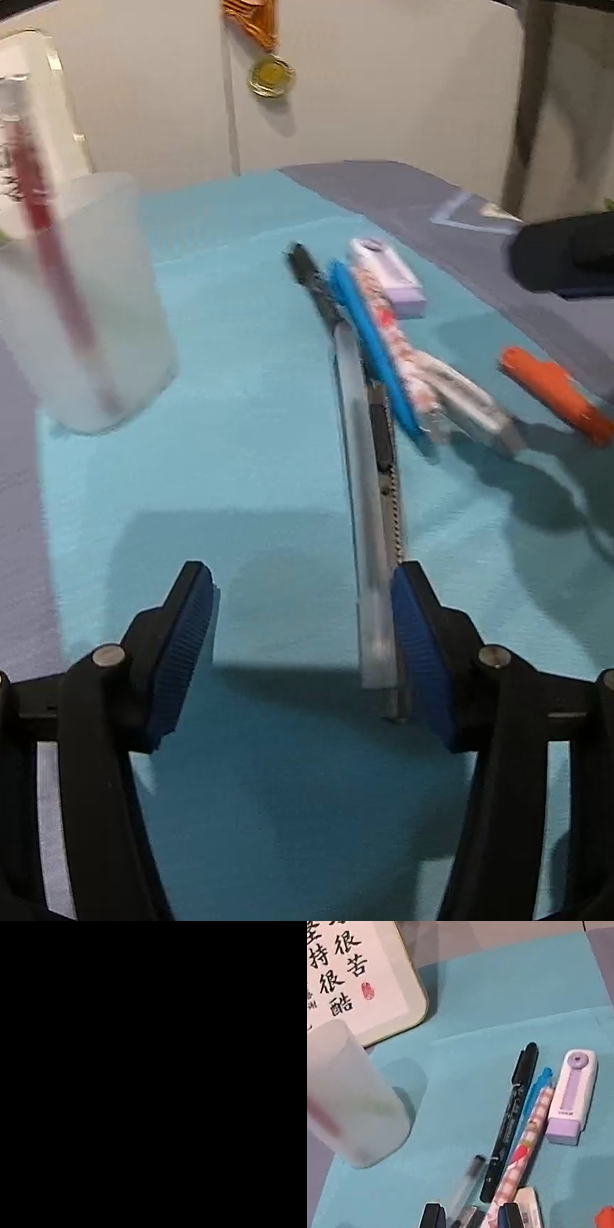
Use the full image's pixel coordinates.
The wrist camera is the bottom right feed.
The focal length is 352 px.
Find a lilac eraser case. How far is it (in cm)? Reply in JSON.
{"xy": [570, 1099], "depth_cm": 22.8}
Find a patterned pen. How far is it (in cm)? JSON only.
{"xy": [514, 1173], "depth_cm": 20.7}
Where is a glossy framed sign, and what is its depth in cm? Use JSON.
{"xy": [331, 956], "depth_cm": 33.7}
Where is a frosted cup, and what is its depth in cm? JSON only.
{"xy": [351, 1104], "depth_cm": 22.9}
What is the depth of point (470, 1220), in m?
0.213
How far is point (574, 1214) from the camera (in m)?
0.194
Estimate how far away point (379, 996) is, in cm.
35.7
